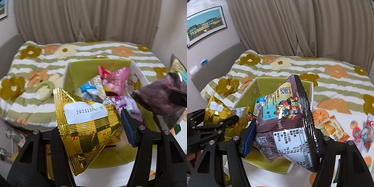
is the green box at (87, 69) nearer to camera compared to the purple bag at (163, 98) No.
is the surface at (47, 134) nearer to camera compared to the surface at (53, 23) Yes.
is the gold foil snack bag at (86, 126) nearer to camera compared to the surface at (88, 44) Yes.
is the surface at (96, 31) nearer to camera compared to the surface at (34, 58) No.
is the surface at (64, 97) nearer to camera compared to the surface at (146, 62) Yes.
